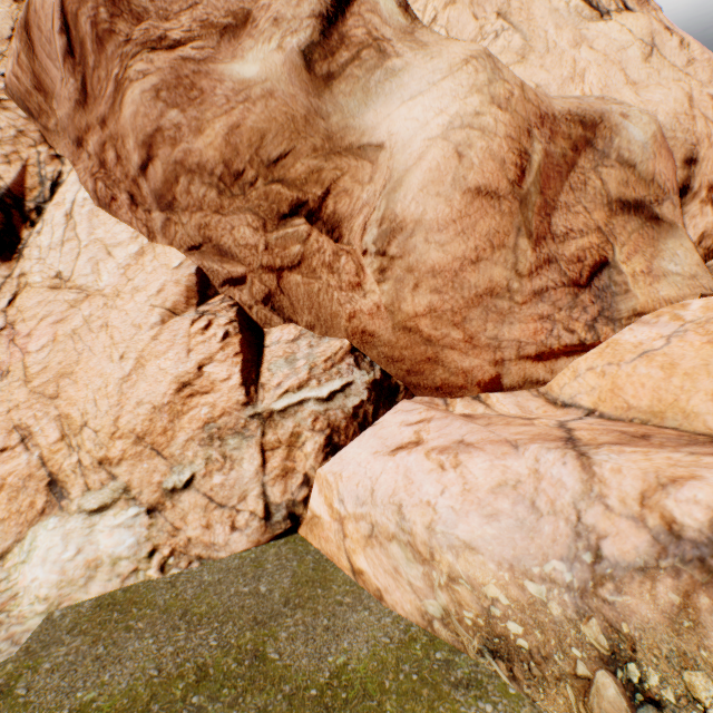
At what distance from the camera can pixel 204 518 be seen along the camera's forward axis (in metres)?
6.61

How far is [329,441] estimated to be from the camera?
7.31 metres

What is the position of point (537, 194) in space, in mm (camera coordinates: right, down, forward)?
(3582, -3208, 7055)

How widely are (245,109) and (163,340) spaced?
5.46 meters

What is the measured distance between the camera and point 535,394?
8062 millimetres

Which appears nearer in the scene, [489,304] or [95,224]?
[489,304]

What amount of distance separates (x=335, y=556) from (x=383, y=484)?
5.03 ft

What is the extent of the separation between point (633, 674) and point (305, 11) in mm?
11726

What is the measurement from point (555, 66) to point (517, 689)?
14447 millimetres

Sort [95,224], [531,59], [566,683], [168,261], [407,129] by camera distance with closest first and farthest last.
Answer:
[566,683] < [407,129] < [168,261] < [95,224] < [531,59]

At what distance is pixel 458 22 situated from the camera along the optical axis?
12.6 m

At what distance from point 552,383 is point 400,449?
3935mm

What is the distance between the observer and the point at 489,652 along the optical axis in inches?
169

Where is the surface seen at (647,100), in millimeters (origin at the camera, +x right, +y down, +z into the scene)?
(8134, -7138, 9953)

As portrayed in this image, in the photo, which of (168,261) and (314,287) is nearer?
(314,287)

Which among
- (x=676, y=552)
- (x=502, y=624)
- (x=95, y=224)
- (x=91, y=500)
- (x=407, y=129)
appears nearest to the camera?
(x=676, y=552)

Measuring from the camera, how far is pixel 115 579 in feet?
19.2

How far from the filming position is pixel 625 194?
8.02m

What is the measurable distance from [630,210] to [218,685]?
11.4 metres

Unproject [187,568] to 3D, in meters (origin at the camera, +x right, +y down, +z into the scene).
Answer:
(-2.90, 3.65, 6.12)

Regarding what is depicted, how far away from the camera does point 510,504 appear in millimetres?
4984

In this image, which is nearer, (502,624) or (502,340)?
(502,624)

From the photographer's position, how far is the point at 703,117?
9.62 m
